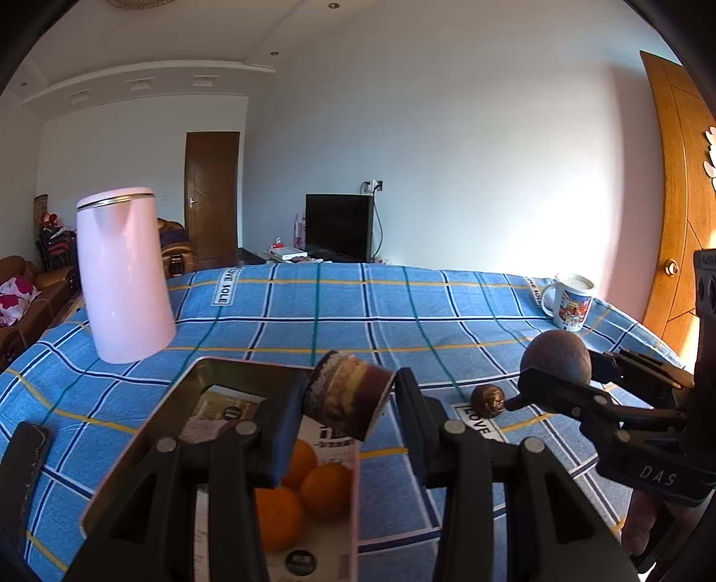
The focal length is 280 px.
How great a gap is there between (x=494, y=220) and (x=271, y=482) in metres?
1.42

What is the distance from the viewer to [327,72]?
179.8 cm

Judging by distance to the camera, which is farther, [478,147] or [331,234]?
[331,234]

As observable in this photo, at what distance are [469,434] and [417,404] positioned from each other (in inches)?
0.91

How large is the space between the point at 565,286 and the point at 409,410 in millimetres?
496

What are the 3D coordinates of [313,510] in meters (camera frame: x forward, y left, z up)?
(0.126, 0.021, -0.119)

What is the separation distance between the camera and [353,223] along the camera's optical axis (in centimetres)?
173.3

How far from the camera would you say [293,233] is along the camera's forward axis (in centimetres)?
274.2

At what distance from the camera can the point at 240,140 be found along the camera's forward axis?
353.5 centimetres

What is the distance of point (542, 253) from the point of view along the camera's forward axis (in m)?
1.02

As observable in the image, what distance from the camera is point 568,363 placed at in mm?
107

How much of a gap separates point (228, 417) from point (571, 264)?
1334 mm

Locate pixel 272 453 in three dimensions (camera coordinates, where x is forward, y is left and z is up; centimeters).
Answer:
(7.0, 2.3, -4.3)

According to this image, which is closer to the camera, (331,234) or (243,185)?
(331,234)

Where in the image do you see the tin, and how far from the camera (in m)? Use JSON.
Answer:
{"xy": [134, 448], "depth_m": 0.121}

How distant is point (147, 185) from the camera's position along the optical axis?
2823 mm

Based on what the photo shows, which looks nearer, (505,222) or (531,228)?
(531,228)

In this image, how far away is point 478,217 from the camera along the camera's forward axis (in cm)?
123.8
